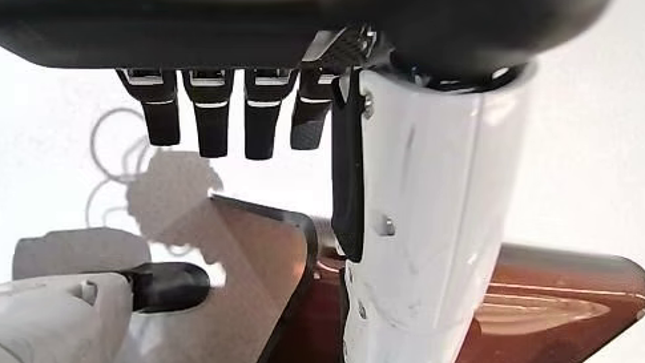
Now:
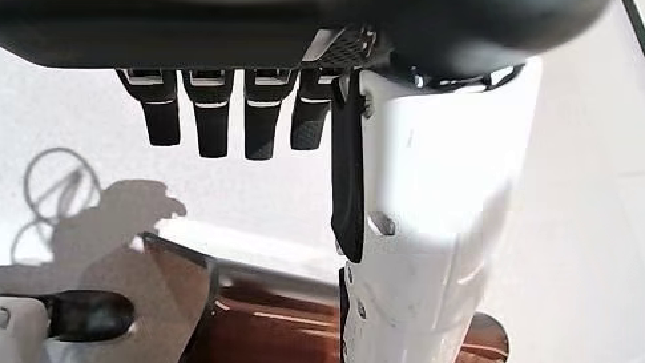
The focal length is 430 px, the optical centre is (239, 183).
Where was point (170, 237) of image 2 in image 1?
[241, 196]
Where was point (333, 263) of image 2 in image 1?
hidden
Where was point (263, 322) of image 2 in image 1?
hidden
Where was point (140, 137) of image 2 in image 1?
hidden
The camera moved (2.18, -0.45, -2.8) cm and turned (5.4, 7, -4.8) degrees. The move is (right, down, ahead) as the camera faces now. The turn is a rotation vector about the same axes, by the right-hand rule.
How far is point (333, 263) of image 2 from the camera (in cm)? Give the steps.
Same point in image 1: hidden, so can't triangulate
Depth by eye ≈ 72.2 cm
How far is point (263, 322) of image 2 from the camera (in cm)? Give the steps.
Same point in image 1: hidden, so can't triangulate
Depth by eye ≈ 27.3 cm
